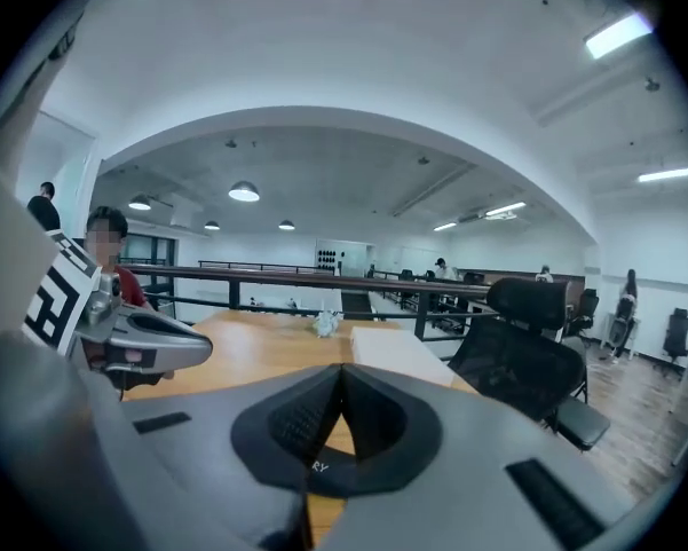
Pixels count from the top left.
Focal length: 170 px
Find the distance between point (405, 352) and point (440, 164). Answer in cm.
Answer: roughly 363.0 cm
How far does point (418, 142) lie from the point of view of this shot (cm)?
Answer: roughly 113.5 cm
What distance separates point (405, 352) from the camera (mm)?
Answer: roughly 478 mm
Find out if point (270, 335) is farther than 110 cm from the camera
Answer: no
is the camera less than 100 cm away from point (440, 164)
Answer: no
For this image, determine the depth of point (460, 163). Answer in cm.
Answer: roughly 253.9 cm
